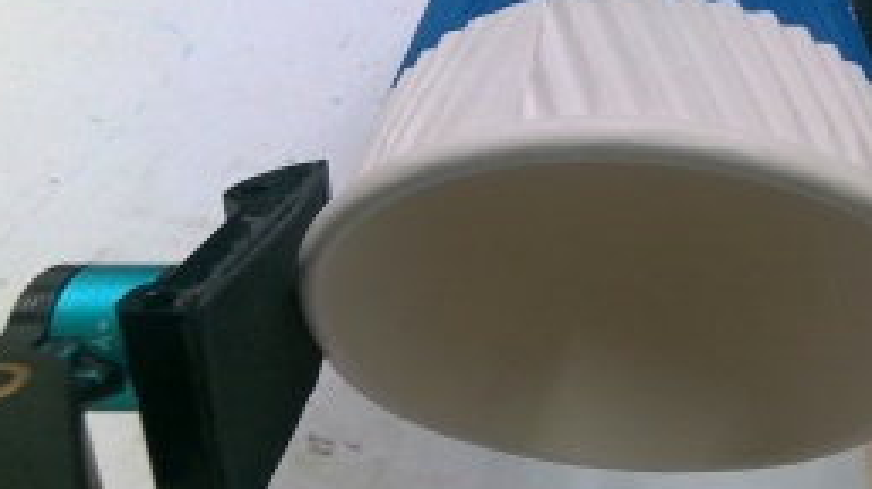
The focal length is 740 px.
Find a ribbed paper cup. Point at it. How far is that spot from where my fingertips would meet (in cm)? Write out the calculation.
Where the fingertips would meet: at (602, 244), depth ≈ 11.4 cm
Ribbed paper cup: at (636, 276), depth ≈ 8.0 cm
Ahead = object depth - fingertip depth = 8.0 - 11.4 = -3.4 cm
Right of the fingertips ≈ 0.1 cm
Down from the fingertips ≈ 0.1 cm
Total distance = √(ahead² + right² + down²) = √((-3.4)² + 0.1² + 0.1²) = 3.4 cm
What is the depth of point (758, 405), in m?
0.092
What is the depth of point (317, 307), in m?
0.087
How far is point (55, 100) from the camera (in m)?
0.317
